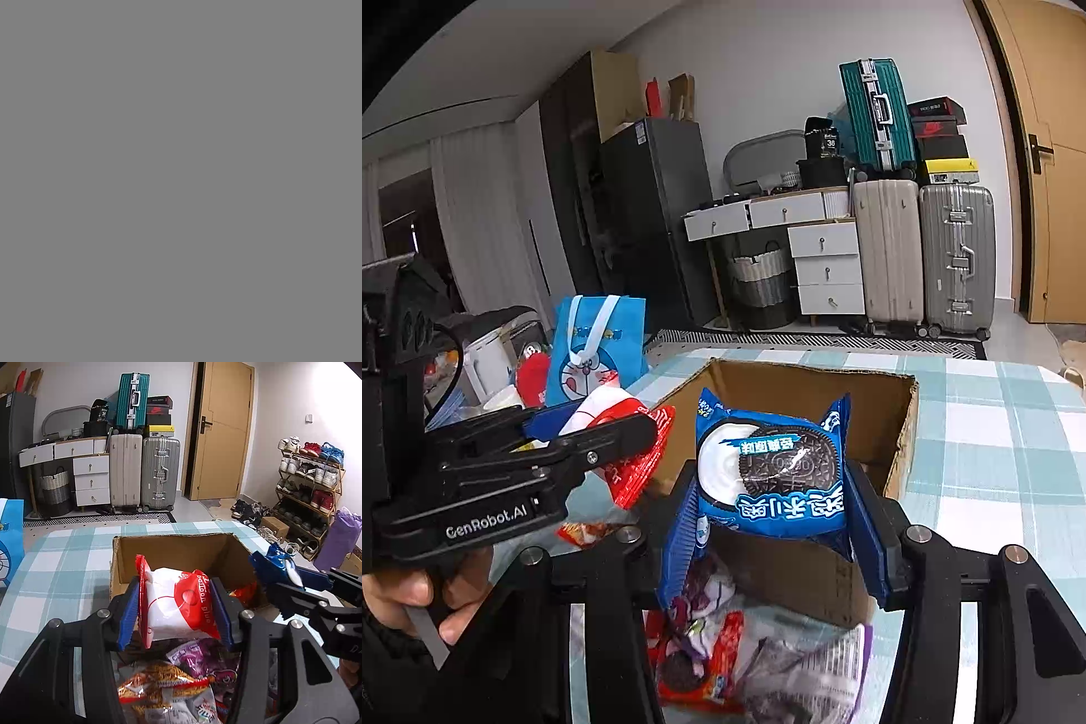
Is the spot at (739, 619) less than 50 centimeters out from the lens?
yep
Camera distance of the blue Oreo packet at (774, 473)? Use centimeters.
roughly 10.4 centimeters
From this vantage point, how far off is the spot at (826, 299)? Use centimeters.
roughly 202.6 centimeters
Could you estimate how far the spot at (641, 153) is from the camera? Use centimeters.
roughly 232.7 centimeters
Which is farther away in this picture, the spot at (739, 397) or the spot at (843, 482)?
the spot at (739, 397)
What is the distance between the camera and the spot at (1045, 349)? Use centimeters.
roughly 122.6 centimeters
depth from camera for the spot at (693, 325)
Use centimeters.
roughly 280.8 centimeters
